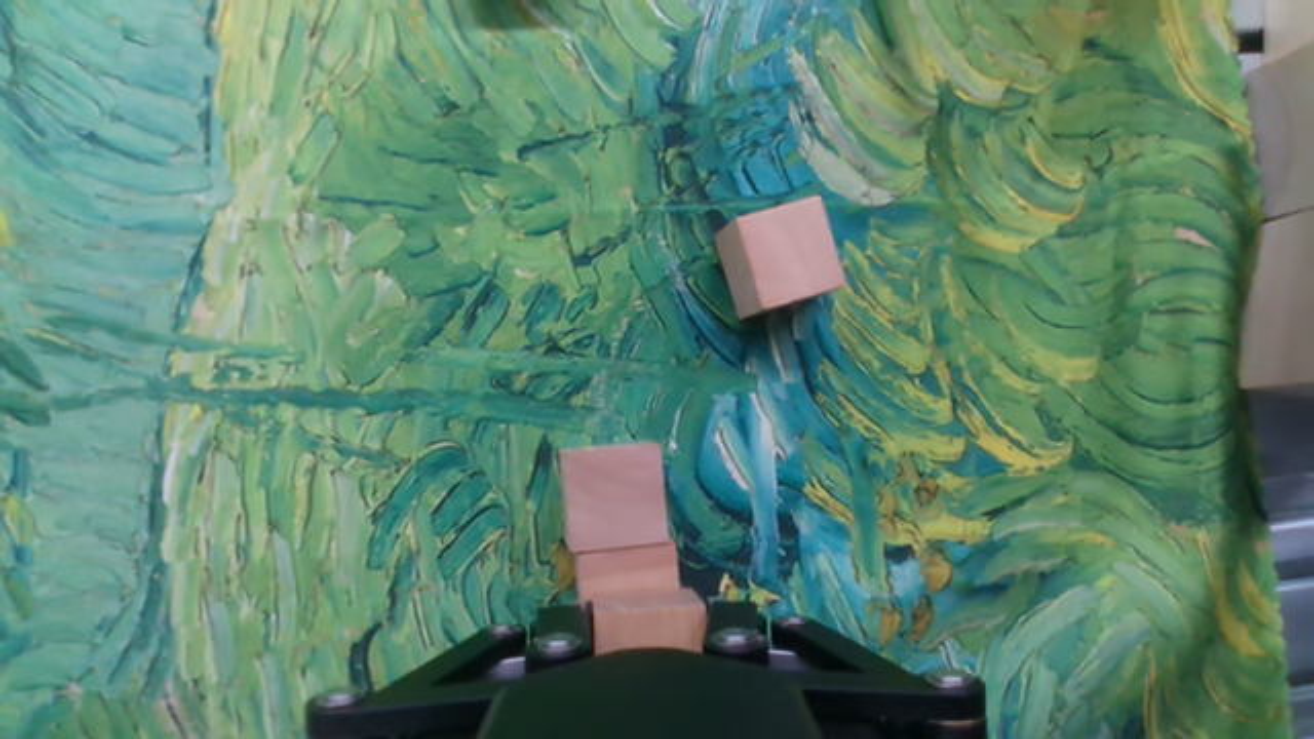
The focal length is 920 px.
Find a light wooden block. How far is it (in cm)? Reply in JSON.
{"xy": [612, 475], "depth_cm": 28.0}
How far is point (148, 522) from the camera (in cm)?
28.4
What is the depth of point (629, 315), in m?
0.310
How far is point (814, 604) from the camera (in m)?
0.310
